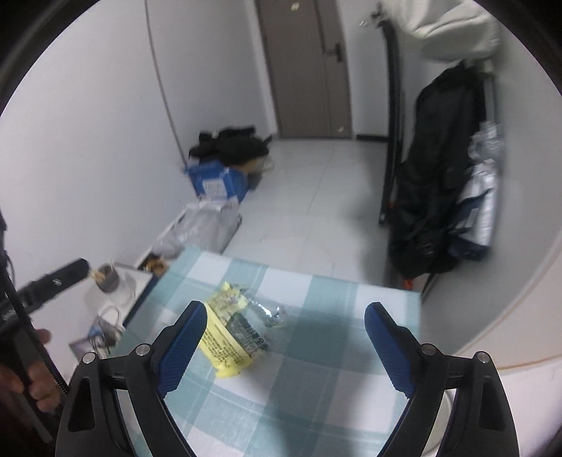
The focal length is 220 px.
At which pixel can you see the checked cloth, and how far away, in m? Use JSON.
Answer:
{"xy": [316, 372], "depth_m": 0.217}

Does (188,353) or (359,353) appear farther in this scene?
(359,353)

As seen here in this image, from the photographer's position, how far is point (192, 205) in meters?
1.18

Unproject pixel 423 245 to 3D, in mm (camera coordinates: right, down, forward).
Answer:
(239, 3, 325)

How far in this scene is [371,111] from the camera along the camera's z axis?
5.761ft

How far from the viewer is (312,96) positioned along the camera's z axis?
6.057 ft

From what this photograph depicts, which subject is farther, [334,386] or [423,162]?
[423,162]

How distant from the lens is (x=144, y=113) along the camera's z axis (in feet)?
2.54

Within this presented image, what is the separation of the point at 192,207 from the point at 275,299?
1.03 m

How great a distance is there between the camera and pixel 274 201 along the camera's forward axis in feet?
4.21

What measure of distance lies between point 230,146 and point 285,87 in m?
1.40

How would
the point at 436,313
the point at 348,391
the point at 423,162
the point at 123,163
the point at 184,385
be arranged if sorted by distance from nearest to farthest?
the point at 348,391, the point at 184,385, the point at 423,162, the point at 436,313, the point at 123,163

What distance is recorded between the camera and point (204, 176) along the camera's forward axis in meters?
1.18

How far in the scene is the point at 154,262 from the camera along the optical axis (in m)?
0.93

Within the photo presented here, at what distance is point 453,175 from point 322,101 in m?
2.11

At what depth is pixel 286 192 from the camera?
1.34 metres

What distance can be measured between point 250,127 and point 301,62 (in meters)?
1.06

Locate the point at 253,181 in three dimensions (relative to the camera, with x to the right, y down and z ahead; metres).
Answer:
(-0.242, -0.451, 1.529)
